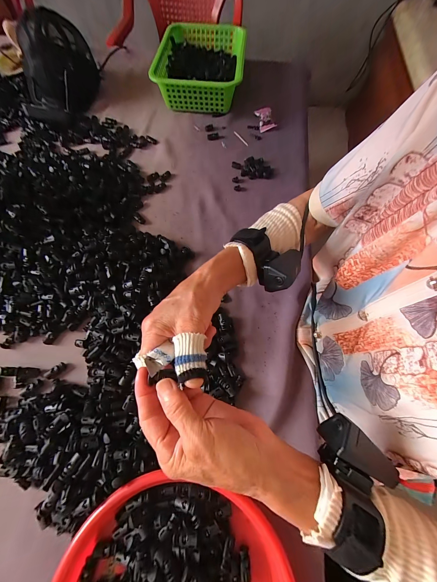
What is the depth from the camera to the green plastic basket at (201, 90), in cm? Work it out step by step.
Edge pixels: (148, 69), (244, 69)
Physical span across the line of sight ≈ 25.0 cm
Span in pixels = 244 - 148 = 96 px
Focal length ≈ 220 px
Distance = focal length * physical span / span in pixels = 220 * 25.0 / 96 = 57.3 cm
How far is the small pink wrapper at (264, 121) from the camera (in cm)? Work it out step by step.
Edge pixels: (260, 108), (269, 130)
Physical span across the line of sight ≈ 6.1 cm
Span in pixels = sqrt((269 - 260)^2 + (130 - 108)^2) = 24 px
Distance = focal length * physical span / span in pixels = 220 * 6.1 / 24 = 55.9 cm
